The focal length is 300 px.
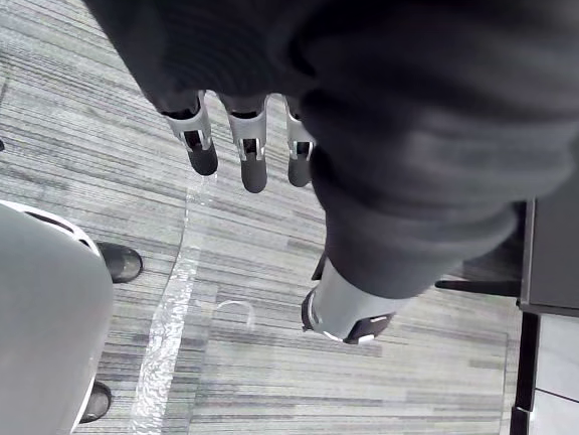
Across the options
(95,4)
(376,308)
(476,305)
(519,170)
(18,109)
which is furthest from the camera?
(476,305)

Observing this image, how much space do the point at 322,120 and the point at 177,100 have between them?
0.246ft

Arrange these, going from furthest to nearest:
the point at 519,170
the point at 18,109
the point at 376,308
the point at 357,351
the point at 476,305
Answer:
the point at 476,305
the point at 357,351
the point at 18,109
the point at 376,308
the point at 519,170

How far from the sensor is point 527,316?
3.353ft

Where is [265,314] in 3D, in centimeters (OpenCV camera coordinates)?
(-5.2, 21.7, 65.3)

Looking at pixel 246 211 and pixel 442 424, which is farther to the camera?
pixel 442 424

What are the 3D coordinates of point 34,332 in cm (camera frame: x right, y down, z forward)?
(-11.6, 5.3, 13.4)

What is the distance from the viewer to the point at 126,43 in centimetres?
8.0

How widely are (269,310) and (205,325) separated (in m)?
0.141

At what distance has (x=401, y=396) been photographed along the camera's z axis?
2.560 ft

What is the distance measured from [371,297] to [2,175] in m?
0.657

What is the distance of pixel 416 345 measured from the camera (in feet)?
2.705

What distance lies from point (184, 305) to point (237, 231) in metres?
0.184

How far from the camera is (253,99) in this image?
114 mm

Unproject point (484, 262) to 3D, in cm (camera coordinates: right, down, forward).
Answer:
(61.6, 14.4, 94.3)

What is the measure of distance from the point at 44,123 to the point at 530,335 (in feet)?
4.765

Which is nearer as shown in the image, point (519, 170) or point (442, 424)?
point (519, 170)

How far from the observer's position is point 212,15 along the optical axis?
0.063 m

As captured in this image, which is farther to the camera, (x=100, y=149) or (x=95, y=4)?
(x=100, y=149)

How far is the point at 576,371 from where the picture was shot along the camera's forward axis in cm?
87.0

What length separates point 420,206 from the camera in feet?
0.191

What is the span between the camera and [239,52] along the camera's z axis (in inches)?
2.80

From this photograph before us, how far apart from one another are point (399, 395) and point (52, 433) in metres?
0.835
